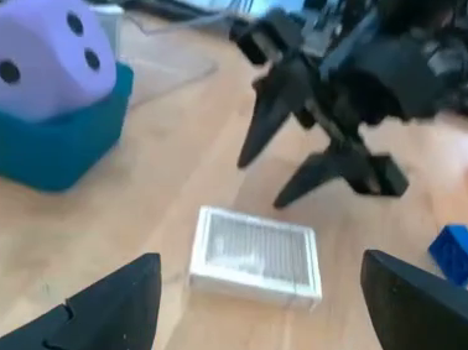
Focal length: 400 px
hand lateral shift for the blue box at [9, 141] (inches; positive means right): -6.4
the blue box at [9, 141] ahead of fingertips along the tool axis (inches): 7.2
